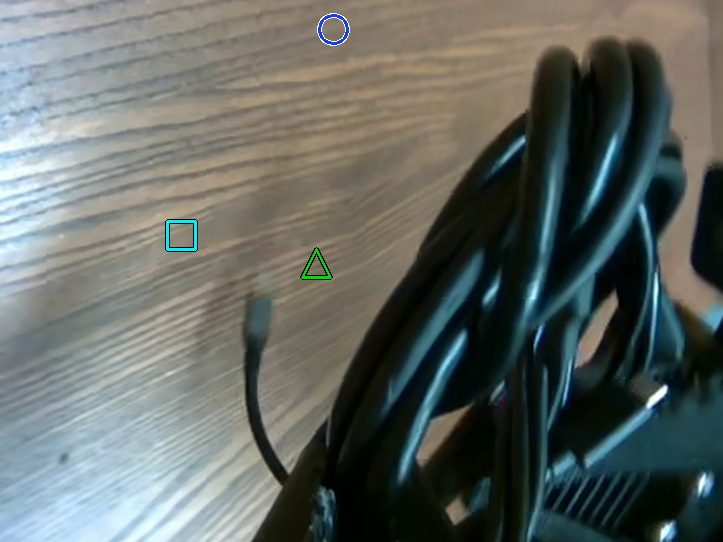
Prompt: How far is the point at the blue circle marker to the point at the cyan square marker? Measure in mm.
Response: approximately 143 mm

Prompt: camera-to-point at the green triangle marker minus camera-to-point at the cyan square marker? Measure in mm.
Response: approximately 52 mm

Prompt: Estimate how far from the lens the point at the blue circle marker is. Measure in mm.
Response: approximately 298 mm

